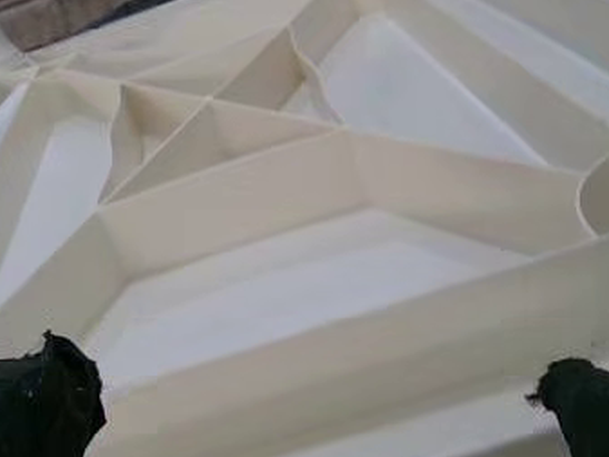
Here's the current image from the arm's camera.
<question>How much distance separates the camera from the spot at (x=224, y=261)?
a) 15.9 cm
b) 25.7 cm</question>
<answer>b) 25.7 cm</answer>
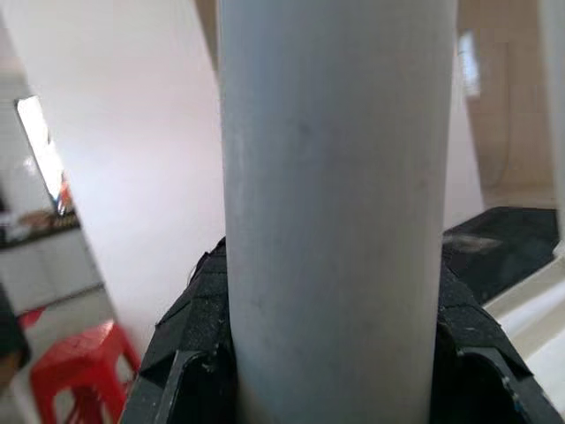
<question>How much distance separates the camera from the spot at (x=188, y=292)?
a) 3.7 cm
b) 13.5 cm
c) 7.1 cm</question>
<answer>c) 7.1 cm</answer>
